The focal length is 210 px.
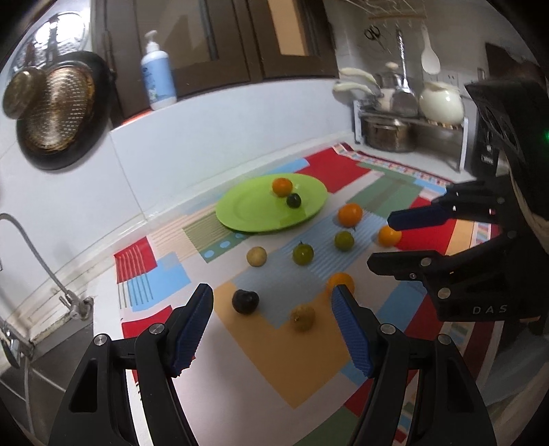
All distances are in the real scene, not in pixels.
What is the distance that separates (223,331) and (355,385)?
153mm

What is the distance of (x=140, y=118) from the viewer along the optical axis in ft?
0.98

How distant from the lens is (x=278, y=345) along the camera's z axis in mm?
195

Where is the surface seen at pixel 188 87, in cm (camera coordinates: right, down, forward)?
(-19.5, -33.7, 37.7)

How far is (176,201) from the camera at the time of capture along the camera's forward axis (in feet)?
1.38

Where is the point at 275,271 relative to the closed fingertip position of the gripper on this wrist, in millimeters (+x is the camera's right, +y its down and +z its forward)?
(4, 17, 149)

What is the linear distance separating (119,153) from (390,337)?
1.489ft

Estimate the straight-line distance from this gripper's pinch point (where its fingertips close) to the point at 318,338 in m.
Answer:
0.11

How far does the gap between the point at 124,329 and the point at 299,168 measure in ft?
1.70

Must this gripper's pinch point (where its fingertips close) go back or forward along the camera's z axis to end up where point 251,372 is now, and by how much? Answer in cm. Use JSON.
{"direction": "forward", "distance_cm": 4.3}

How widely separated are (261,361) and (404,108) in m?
0.73

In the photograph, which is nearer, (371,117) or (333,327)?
(333,327)

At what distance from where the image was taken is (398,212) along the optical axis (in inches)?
6.16

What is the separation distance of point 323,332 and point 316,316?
22 mm

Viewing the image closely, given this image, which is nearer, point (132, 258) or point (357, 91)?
point (132, 258)

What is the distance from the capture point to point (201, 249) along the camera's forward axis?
0.34m

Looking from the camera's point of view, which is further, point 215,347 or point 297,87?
point 297,87

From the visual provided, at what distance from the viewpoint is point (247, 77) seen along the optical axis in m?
0.45

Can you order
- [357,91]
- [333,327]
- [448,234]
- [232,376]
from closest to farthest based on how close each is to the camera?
[232,376] → [333,327] → [448,234] → [357,91]

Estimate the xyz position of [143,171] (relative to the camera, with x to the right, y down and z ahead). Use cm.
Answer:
(-25.5, -12.2, 35.1)

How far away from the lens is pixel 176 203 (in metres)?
0.42

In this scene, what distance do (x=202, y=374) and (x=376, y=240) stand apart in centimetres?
28.9

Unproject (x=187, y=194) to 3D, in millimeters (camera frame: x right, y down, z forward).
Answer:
(-185, -85, 429)

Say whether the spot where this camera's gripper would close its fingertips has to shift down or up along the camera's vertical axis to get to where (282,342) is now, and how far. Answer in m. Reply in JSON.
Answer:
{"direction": "down", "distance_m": 0.078}

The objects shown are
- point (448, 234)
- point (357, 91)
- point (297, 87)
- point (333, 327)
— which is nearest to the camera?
point (333, 327)

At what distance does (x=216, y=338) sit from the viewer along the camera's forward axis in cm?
21.0

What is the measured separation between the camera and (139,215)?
37.9cm
